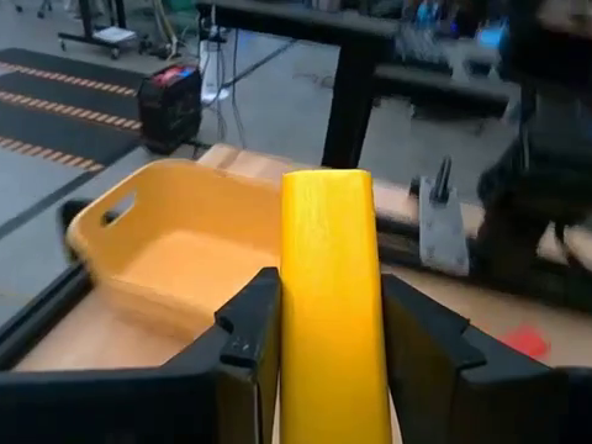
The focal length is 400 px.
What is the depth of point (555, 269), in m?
0.417
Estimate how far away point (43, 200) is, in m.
1.803
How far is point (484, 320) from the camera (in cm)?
37.8
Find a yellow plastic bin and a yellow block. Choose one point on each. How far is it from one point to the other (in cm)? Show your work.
Yellow plastic bin: at (173, 258), depth ≈ 38.5 cm
Yellow block: at (334, 389), depth ≈ 9.0 cm
Gap across the image ≈ 12.7 cm
Depth gap = 38.5 - 9.0 = 29.5 cm
Distance = √(gap across the image² + depth gap²) = √(12.7² + 29.5²) = 32.1 cm
